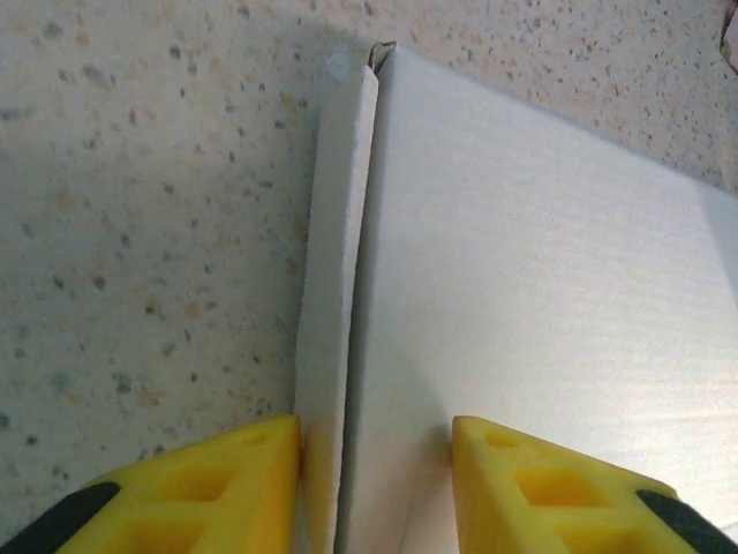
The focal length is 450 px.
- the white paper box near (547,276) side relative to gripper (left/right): Right
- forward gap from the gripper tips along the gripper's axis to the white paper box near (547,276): 38 millimetres
